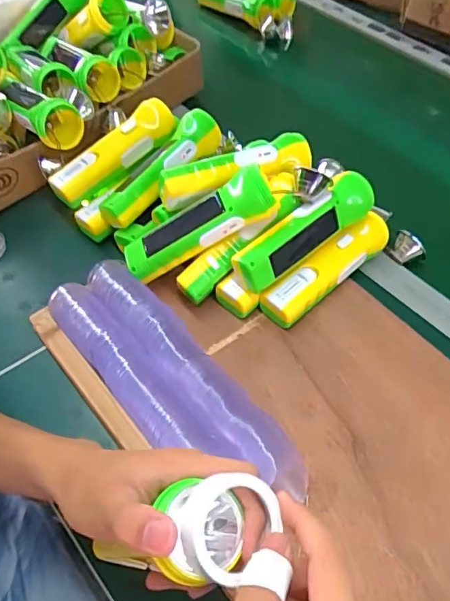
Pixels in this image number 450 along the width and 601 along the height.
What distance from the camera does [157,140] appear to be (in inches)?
23.68

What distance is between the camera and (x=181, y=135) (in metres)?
0.57

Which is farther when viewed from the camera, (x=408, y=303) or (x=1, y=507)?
(x=408, y=303)

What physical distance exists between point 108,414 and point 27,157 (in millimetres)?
332

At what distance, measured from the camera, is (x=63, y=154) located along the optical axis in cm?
58.4

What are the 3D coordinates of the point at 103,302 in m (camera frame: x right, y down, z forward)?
(-0.119, 0.003, 0.492)

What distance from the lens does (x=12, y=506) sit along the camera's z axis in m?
0.49

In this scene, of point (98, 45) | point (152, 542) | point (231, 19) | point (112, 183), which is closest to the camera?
point (152, 542)

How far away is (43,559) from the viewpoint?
465 mm

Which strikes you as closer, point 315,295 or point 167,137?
point 315,295

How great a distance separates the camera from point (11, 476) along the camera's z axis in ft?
1.17

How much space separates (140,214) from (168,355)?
184mm

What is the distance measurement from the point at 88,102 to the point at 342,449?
1.626ft

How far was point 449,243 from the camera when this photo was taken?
2.349 ft

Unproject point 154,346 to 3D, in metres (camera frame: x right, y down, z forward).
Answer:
(-0.065, 0.043, 0.460)

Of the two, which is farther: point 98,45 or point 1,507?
point 98,45

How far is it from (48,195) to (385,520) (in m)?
0.51

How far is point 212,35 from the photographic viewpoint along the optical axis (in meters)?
1.00

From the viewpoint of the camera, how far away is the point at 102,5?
71.0 centimetres

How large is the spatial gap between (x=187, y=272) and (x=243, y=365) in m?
0.11

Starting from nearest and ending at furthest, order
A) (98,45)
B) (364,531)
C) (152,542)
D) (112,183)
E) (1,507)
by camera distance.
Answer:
(152,542) → (364,531) → (1,507) → (112,183) → (98,45)

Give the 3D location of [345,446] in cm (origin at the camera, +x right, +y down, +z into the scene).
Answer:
(10.9, 13.2, 43.6)

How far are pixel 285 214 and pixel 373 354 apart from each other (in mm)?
166
